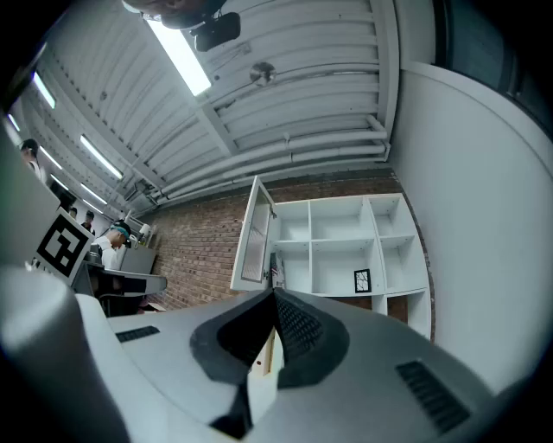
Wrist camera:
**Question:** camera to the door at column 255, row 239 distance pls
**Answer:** roughly 690 millimetres

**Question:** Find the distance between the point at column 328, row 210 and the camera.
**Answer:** roughly 992 millimetres

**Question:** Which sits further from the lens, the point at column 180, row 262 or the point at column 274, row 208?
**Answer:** the point at column 180, row 262

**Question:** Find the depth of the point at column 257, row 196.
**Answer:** roughly 760 millimetres

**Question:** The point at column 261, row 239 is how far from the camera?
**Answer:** roughly 760 millimetres

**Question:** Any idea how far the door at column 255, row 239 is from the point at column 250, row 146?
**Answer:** roughly 1379 millimetres

